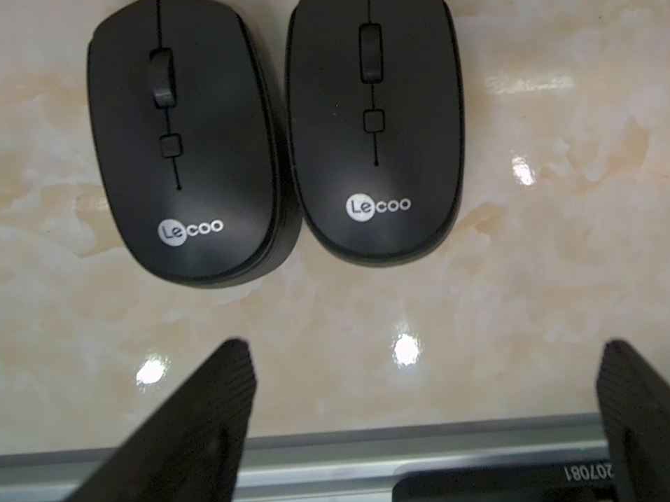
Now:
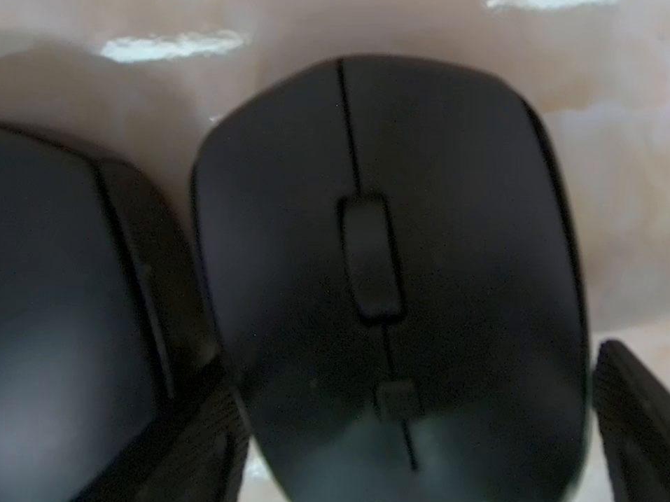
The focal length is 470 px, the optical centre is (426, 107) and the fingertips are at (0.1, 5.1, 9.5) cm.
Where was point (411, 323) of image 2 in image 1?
[384, 84]
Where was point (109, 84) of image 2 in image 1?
out of view
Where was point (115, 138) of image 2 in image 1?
[245, 12]
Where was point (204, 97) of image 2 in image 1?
out of view
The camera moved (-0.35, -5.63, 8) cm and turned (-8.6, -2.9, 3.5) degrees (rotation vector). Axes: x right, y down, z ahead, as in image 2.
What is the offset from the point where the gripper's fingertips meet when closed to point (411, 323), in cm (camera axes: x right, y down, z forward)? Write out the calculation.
In image 1: (384, 84)
Lens distortion: small
Without the rotation = (384, 84) rotated by (8.6, 2.9, -3.5) degrees = (404, 14)
Parallax in y = 14 − 323 = -309 px
Pixels from centre = 14 − 107 = -93 px
Depth = (focal length × move down − pixels from centre × move ahead) ÷ parallax = (470 × (-5.63) − (-93) × 8) ÷ (-309) = (-2646.1 − (-744)) ÷ (-309) = -1902.1 ÷ (-309) = 6.2 cm
Right of the camera ≈ -0.2 cm
Down from the camera ≈ 2.6 cm
Offset = (right, down, depth) − fingertips = (-0.2, 2.6, 6.2) − (0.1, 5.1, 9.5) = (-0.3, -2.5, -3.3) cm
Is that point where the fingertips would close? no
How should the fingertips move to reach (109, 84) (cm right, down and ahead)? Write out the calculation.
In image 1: out of view, so can't triangulate
Depth ≈ 7.7 cm
Right of the camera = (x − centre x) × depth ÷ focal length = (109 − 426) × 7.7 ÷ 470 = -5.2 cm
Down from the camera = (y − centre y) × depth ÷ focal length = (84 − 107) × 7.7 ÷ 470 = -0.4 cm
Offset = (right, down, depth) − fingertips = (-5.2, -0.4, 7.7) − (0.1, 5.1, 9.5) = (-5.3, -5.5, -1.8) cm
Is that point where the fingertips would close? no
